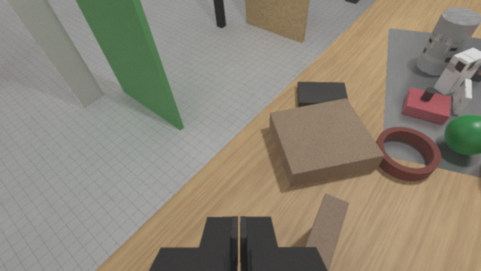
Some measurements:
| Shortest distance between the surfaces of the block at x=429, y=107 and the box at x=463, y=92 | 1.2 centimetres |
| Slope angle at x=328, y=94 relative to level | 0° |
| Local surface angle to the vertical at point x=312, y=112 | 90° |
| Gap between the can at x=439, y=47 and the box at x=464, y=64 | 1.7 centimetres |
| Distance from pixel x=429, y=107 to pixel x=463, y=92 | 6.5 centimetres |
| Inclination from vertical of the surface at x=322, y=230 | 90° |
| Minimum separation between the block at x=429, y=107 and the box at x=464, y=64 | 2.6 centimetres |
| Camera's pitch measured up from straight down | 40° |
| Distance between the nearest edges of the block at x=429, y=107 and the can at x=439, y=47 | 8.2 centimetres |
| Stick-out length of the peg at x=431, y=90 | 2.1 centimetres |
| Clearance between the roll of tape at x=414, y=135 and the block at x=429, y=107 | 6.0 centimetres |
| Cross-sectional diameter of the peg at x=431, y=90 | 1.7 centimetres |
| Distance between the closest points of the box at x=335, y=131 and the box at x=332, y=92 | 1.1 centimetres |
